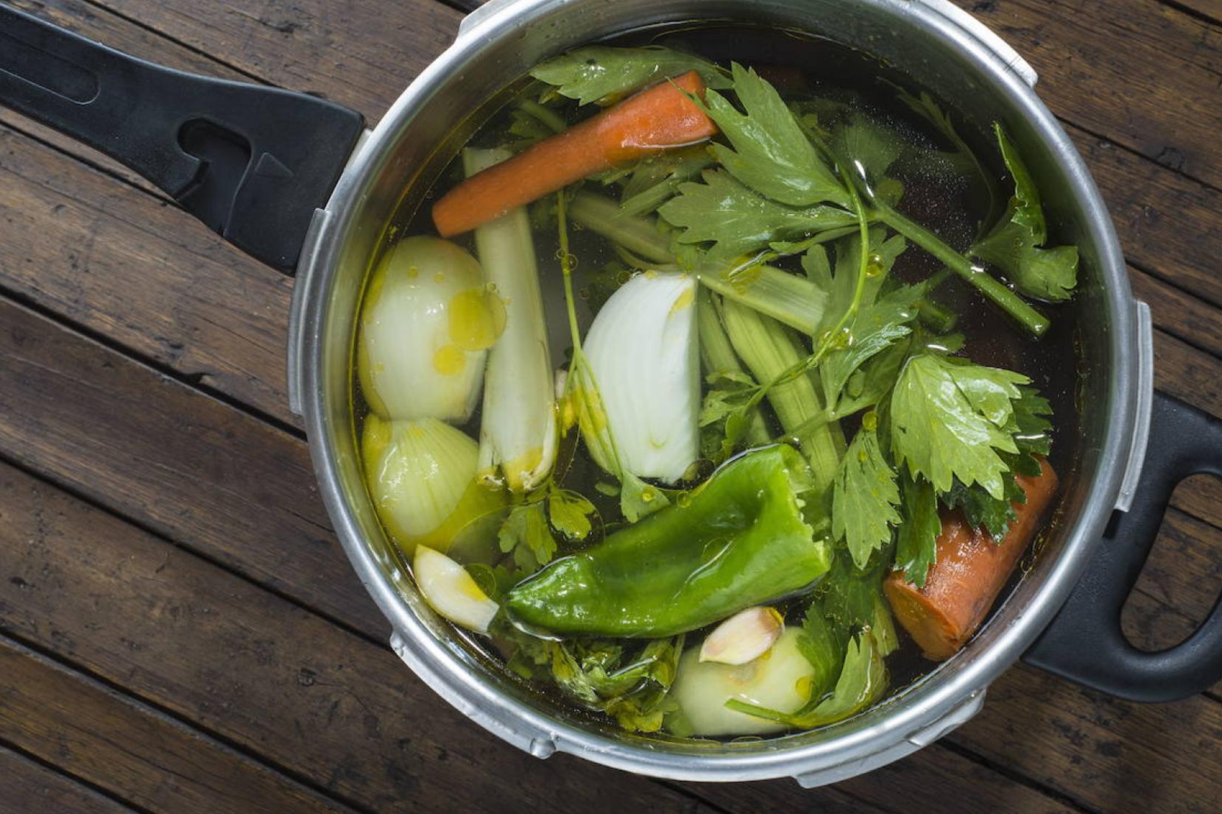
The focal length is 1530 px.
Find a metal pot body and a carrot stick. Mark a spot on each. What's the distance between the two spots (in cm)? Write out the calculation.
Metal pot body: at (747, 1), depth ≈ 53.4 cm
Carrot stick: at (581, 152), depth ≈ 54.6 cm
Offset across the image ≈ 7.8 cm
Depth offset = 54.6 − 53.4 = 1.2 cm
Distance = √(offset across the image² + depth offset²) = √(7.8² + 1.2²) = 7.9 cm
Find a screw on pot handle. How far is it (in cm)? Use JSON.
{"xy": [130, 106], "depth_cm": 49.2}
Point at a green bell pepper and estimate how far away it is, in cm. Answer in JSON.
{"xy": [688, 558], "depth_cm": 53.6}
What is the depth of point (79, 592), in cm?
65.8
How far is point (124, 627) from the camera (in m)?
0.656
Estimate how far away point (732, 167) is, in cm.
52.2
